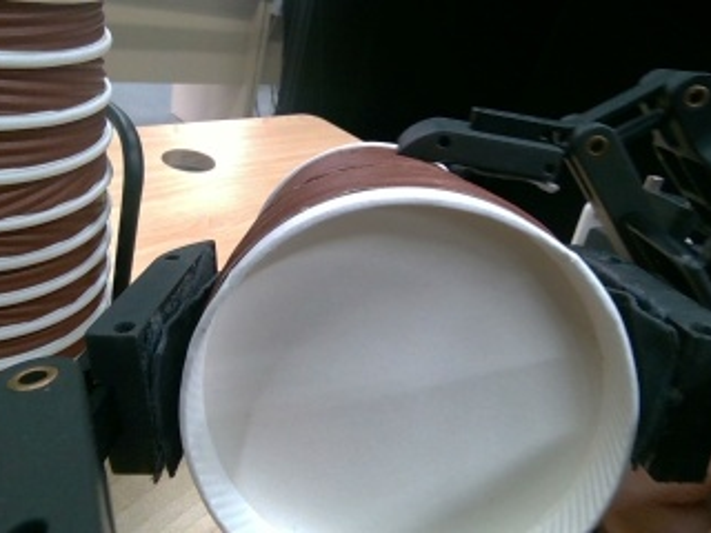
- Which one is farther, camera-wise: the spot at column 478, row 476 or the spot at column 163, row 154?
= spot at column 163, row 154
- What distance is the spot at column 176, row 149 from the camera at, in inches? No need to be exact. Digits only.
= 18
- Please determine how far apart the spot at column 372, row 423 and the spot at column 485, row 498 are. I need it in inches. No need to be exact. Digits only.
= 1
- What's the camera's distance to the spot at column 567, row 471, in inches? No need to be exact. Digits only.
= 3
